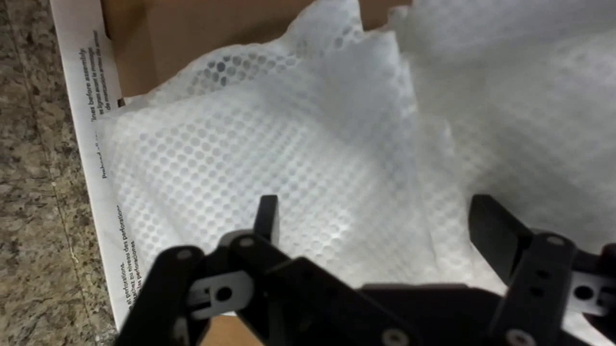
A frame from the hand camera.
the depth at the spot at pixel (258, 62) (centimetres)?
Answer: about 18.0cm
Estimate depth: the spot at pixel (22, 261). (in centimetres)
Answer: about 26.4cm
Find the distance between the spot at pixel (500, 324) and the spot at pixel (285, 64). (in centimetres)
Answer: about 14.3cm
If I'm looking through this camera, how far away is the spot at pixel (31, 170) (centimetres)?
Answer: about 27.7cm
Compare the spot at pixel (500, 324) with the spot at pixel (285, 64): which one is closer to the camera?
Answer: the spot at pixel (500, 324)
